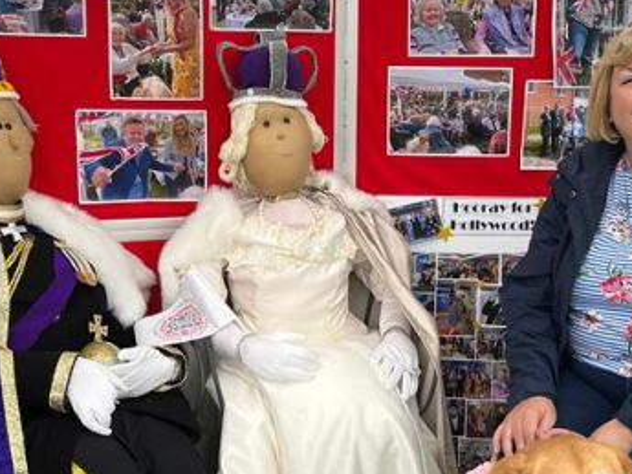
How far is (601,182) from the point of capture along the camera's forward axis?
3225 millimetres

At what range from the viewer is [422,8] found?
12.4ft

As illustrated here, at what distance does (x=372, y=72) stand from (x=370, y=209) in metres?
0.45

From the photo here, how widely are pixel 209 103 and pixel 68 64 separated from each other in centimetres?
44

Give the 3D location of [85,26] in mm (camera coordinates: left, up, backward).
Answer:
(672, 612, -3593)

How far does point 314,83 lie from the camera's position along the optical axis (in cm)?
379

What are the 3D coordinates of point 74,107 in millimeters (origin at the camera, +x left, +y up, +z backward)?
(716, 383, -3634)

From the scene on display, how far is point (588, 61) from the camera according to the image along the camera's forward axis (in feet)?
12.5

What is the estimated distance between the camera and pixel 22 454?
10.2 ft

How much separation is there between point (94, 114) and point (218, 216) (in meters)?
0.48

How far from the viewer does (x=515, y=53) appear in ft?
12.5

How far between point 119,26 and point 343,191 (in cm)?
82

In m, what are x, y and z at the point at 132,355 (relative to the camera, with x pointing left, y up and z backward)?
(0.50, -0.33, -3.31)

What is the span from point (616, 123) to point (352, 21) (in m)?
0.99

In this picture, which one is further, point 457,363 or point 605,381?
point 457,363

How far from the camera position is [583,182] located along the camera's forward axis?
325cm

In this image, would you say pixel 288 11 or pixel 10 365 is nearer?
pixel 10 365

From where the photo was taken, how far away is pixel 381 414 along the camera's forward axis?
3.34 meters

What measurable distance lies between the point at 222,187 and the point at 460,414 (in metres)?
1.13

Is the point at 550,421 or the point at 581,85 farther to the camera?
the point at 581,85

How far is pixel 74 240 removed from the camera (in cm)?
341
